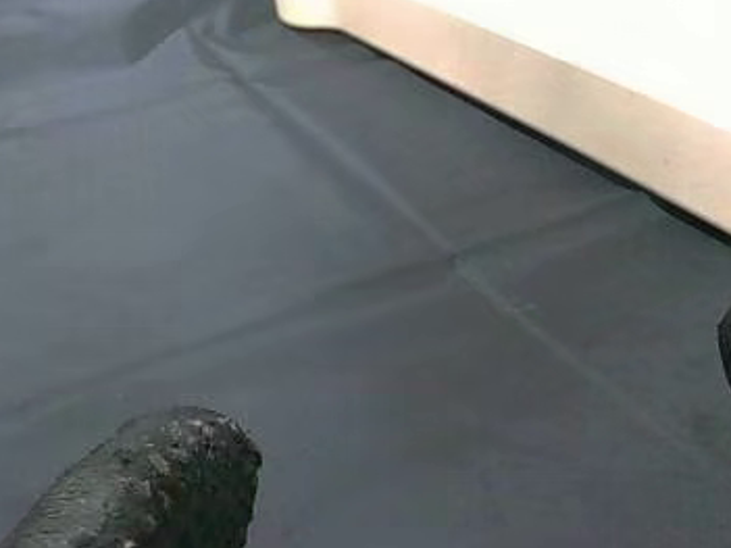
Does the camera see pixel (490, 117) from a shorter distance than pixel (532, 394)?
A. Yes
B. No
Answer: B.
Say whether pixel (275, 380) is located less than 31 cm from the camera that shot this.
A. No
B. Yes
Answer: B.
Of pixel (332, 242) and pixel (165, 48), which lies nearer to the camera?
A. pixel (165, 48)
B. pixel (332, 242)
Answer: B.
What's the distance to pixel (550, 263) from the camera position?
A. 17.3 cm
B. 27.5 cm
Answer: B.
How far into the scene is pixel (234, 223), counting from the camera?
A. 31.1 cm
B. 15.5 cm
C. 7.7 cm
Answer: A.
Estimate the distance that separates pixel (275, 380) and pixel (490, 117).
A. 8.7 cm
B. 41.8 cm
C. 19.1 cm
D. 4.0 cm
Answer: C.
